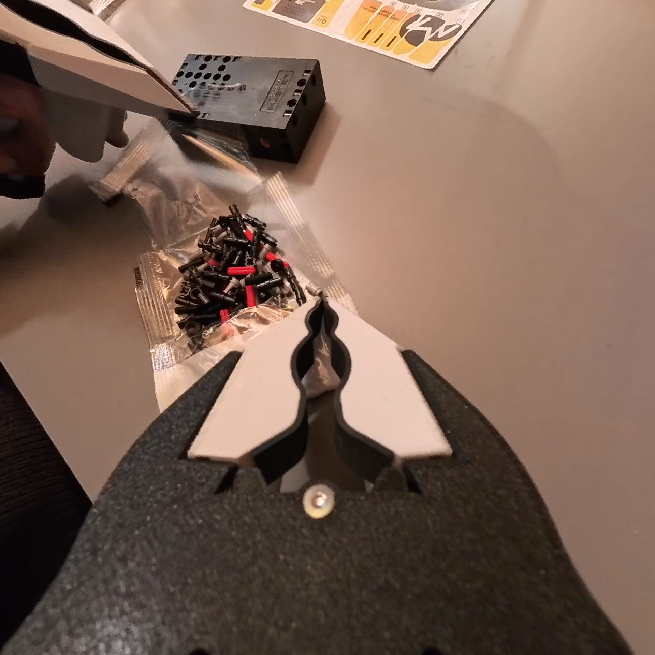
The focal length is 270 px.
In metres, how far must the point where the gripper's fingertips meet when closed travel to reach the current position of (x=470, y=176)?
0.111

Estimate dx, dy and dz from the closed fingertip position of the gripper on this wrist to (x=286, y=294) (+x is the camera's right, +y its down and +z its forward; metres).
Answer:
(-0.023, -0.004, 0.004)

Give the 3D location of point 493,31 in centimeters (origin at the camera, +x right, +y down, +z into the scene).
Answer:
(11.1, -19.8, 18.4)

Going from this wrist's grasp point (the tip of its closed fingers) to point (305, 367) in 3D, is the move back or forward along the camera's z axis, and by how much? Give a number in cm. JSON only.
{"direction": "back", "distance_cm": 4.9}

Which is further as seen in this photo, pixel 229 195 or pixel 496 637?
pixel 229 195

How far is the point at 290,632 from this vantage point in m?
0.038

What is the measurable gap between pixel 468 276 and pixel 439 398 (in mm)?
92

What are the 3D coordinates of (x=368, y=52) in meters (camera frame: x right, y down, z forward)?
(0.030, -0.200, 0.200)

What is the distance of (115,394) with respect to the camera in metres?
0.165

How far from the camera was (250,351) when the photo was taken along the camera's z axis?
96 millimetres

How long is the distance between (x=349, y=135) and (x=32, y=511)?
0.978 ft

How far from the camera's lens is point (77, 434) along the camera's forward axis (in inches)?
6.39

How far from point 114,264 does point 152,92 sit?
0.356ft

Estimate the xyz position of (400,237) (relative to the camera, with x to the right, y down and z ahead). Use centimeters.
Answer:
(4.2, -5.1, 15.8)

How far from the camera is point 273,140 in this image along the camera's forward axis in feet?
0.569

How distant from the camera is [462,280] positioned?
0.145m

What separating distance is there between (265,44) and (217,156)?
0.112 meters

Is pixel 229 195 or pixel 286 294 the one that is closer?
pixel 286 294

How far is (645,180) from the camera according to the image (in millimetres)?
140

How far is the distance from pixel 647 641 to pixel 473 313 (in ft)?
0.435

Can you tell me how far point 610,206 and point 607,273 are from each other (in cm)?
3.8

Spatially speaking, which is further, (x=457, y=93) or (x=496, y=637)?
(x=457, y=93)

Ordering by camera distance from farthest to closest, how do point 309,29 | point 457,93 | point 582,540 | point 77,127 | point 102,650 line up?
point 309,29, point 457,93, point 77,127, point 582,540, point 102,650

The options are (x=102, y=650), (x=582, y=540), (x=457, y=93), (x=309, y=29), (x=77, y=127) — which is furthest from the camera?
(x=309, y=29)

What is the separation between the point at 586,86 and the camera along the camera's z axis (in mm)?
161

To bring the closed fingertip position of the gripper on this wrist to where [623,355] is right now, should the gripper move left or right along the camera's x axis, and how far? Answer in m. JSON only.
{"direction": "right", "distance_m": 0.132}

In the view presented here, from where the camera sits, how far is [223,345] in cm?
15.8
